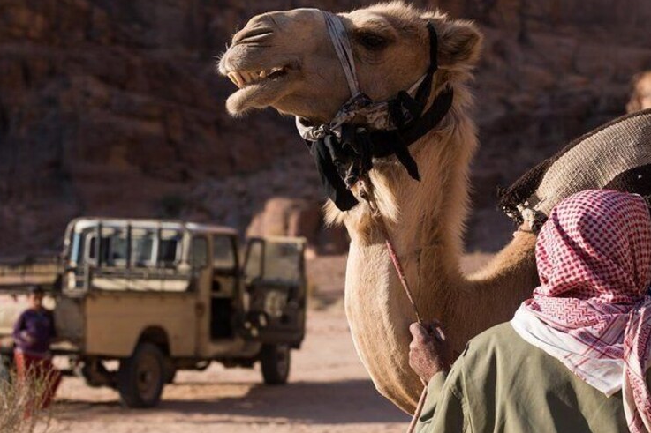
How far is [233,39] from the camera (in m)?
3.98

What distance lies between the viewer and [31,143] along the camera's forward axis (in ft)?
199

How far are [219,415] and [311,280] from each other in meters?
21.0

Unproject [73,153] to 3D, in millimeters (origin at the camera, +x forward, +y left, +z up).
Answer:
(59288, 11360, 2830)

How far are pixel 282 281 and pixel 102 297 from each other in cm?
344

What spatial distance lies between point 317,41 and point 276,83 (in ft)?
0.74

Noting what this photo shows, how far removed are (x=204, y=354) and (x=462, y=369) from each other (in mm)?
11523

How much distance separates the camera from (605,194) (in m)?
3.10

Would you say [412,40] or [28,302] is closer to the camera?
[412,40]

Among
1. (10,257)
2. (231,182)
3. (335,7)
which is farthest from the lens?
(335,7)

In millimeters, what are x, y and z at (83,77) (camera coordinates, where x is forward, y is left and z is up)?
(63124, 11624, 6703)

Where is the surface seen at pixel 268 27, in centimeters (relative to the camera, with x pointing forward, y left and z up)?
(398, 17, 57)

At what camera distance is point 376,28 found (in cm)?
428

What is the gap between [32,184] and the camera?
193 ft

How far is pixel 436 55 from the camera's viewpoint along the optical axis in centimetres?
432

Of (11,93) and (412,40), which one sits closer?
(412,40)

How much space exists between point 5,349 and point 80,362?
90cm

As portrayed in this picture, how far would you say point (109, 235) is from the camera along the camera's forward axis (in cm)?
1501

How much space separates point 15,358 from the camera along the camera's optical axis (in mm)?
12278

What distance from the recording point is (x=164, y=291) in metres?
13.9

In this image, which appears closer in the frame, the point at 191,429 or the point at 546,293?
the point at 546,293

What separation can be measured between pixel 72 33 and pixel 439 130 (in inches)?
2574

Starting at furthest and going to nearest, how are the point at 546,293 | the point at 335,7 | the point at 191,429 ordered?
the point at 335,7, the point at 191,429, the point at 546,293
